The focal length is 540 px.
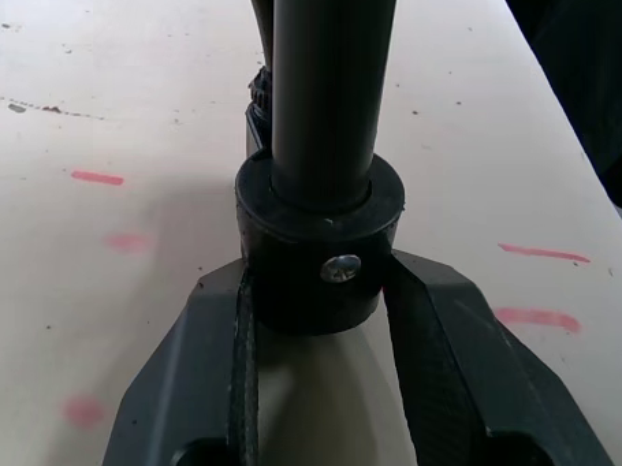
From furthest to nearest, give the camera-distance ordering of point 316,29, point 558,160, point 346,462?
point 558,160 > point 346,462 > point 316,29

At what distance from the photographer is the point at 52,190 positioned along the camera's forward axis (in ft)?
0.379

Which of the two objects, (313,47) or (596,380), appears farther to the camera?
(596,380)

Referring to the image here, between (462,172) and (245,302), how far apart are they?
0.290 feet

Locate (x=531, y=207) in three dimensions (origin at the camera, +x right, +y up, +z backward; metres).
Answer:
(0.057, 0.007, -0.144)

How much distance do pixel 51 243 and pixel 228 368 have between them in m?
0.061

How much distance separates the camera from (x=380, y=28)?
6.7 centimetres

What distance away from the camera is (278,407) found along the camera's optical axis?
0.310 ft

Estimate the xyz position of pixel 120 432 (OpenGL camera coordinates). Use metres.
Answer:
(-0.022, -0.023, -0.061)

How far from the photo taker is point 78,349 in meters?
0.094

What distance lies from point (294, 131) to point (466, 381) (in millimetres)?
39

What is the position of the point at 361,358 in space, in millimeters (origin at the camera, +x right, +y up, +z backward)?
(9, -24, -104)

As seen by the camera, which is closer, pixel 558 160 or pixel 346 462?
pixel 346 462

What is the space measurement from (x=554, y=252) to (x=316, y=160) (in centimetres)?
8.2

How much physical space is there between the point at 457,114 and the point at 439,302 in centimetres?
10.6

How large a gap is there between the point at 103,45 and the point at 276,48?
10.6 cm

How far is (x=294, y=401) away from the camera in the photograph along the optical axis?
9.6 cm

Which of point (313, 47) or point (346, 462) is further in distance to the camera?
point (346, 462)

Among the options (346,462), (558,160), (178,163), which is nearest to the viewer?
(346,462)

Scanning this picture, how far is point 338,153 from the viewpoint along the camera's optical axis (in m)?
0.076

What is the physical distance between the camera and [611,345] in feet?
0.385

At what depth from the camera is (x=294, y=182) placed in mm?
80

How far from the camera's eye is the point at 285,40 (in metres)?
0.068
